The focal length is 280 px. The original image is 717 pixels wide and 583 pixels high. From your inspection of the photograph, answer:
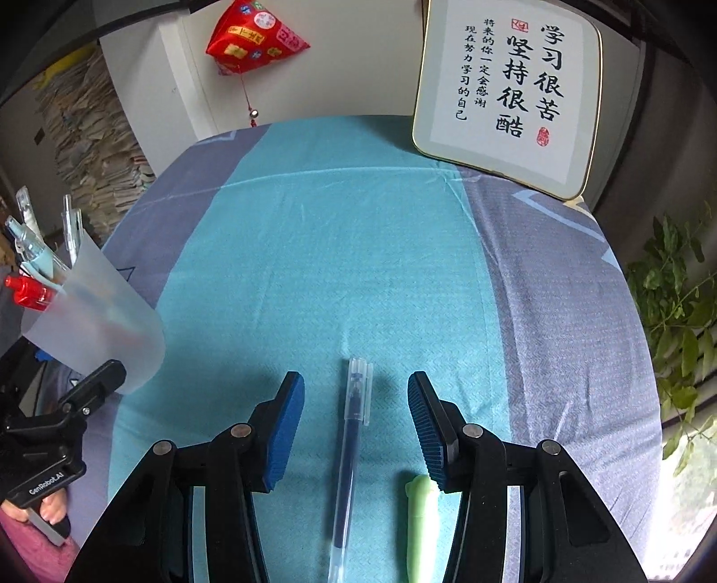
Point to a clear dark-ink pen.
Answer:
[352, 449]

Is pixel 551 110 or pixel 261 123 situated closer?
pixel 551 110

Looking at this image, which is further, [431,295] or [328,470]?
[431,295]

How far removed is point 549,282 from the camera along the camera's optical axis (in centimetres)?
16.3

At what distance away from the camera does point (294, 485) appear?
113 mm

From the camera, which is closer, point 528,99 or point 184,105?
point 528,99

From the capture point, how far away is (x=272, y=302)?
0.173 m

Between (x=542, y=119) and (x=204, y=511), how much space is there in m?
0.401

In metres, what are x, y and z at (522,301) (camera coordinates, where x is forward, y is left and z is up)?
(0.158, -0.109, 0.003)

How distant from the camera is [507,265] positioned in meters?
0.174

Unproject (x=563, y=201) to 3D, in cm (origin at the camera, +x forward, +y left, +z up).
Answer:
(21.0, -21.4, 10.8)

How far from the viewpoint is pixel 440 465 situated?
7.1cm

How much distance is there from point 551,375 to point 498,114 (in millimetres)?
238

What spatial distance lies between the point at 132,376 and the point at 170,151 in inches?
28.14

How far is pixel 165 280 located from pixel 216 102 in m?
0.588

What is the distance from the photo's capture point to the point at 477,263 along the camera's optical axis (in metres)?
0.176

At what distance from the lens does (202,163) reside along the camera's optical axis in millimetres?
310

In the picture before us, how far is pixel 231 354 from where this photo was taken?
15.5 centimetres
